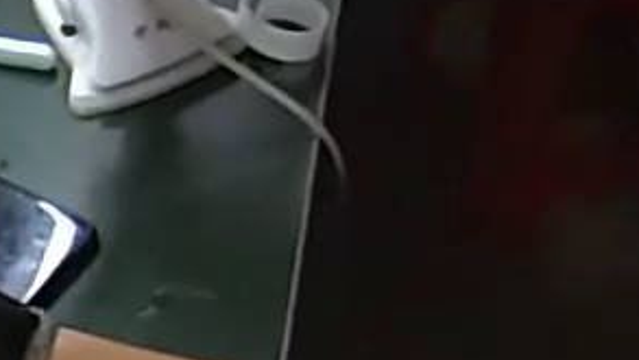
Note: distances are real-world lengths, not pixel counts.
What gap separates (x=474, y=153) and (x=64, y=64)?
0.658 metres

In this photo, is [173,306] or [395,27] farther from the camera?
[395,27]

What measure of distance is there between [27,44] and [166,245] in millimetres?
166

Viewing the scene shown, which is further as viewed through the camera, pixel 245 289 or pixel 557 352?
pixel 557 352

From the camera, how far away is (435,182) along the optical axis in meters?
1.332

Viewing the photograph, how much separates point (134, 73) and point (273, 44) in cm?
8.0

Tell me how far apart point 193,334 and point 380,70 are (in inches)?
31.20

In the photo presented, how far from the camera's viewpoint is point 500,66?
1.275m

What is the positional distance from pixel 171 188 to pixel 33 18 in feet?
0.516

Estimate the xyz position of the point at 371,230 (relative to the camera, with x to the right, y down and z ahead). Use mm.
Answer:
(55, 53, 1369)

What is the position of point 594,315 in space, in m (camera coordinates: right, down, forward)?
(0.303, 0.149, 1.450)

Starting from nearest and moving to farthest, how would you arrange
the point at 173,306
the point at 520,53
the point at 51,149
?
the point at 173,306
the point at 51,149
the point at 520,53

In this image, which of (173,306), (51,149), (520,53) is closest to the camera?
(173,306)

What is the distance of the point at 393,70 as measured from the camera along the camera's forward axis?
53.08 inches

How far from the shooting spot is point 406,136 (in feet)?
4.406

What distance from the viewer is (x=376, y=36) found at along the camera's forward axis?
1358 millimetres

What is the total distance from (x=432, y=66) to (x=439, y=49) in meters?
0.021

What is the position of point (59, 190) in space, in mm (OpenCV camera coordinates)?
(-134, 6, 667)

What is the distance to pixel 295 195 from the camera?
0.653 m

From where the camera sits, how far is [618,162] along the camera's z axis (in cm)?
146.8

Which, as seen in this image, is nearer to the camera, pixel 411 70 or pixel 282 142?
pixel 282 142

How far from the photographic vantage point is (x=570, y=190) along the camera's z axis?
1.506 metres

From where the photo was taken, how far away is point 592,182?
1.489 m
